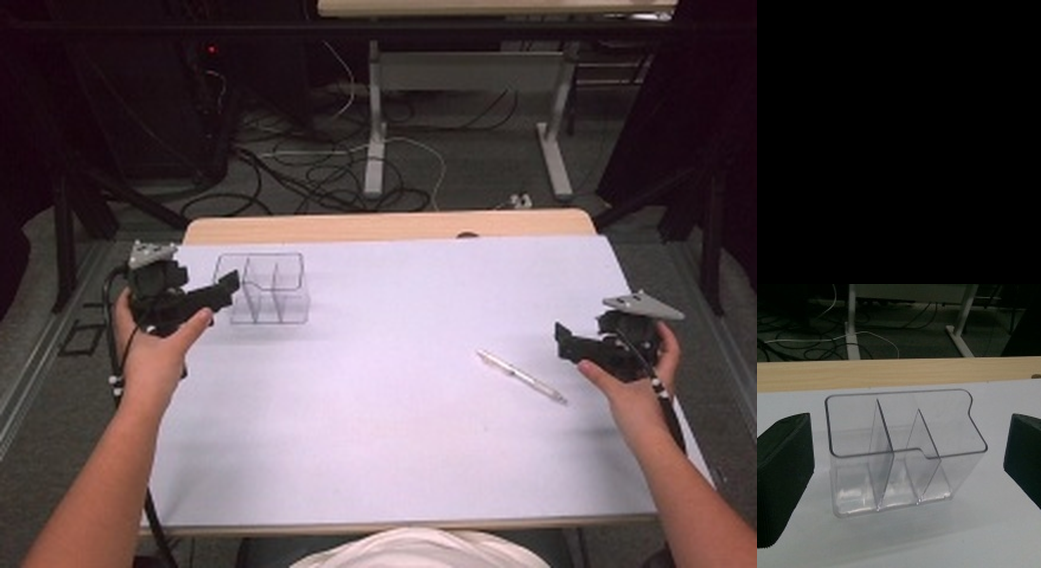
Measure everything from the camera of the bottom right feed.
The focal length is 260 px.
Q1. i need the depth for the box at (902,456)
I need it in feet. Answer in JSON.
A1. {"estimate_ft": 0.6}

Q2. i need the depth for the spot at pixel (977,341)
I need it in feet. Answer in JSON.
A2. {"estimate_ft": 6.3}

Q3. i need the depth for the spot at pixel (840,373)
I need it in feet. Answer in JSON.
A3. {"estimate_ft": 1.4}

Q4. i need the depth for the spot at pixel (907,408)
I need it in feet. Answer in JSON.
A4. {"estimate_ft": 0.8}

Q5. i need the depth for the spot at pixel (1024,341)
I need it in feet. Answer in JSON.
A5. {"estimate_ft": 4.4}

